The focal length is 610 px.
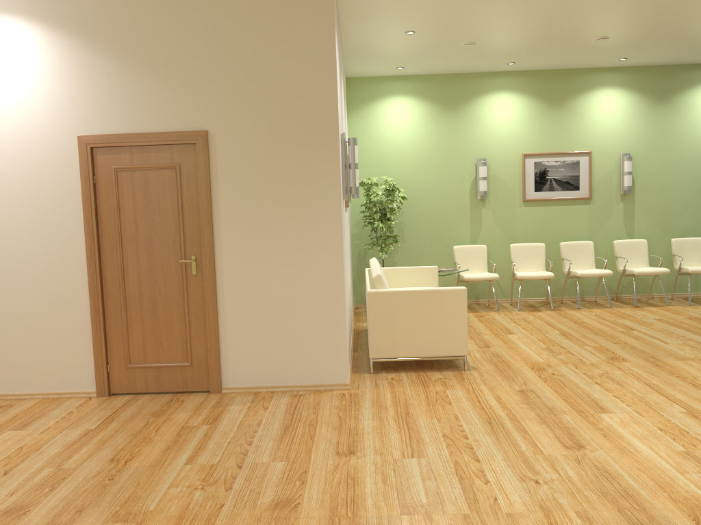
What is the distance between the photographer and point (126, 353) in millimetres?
4954

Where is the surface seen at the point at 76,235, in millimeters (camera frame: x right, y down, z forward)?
(-2201, -217, 4874)

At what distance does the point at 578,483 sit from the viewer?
10.3 feet

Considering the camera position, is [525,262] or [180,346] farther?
[525,262]

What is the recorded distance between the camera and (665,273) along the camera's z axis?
26.9 ft

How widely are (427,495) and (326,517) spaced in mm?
539

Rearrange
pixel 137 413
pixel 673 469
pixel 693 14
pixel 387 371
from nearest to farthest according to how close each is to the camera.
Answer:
1. pixel 673 469
2. pixel 137 413
3. pixel 387 371
4. pixel 693 14

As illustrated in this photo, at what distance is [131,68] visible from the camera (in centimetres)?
475

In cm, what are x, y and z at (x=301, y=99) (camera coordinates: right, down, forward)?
(-38, -128, 475)

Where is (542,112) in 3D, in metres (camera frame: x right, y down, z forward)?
(2.76, -2.16, 8.74)

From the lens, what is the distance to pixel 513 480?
3218mm

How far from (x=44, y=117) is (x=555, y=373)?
4.68 meters

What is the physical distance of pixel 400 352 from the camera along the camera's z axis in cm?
535

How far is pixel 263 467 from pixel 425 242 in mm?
5854

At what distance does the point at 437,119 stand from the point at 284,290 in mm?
4858

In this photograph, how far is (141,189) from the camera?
4.84 metres

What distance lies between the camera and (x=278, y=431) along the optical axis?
4.06 m

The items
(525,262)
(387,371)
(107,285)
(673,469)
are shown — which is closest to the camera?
(673,469)

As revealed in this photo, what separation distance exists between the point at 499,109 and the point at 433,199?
1.59 m

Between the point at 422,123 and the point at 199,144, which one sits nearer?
the point at 199,144

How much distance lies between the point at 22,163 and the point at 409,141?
5.35 meters

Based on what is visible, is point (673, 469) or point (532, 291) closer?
point (673, 469)

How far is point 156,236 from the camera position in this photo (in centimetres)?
487
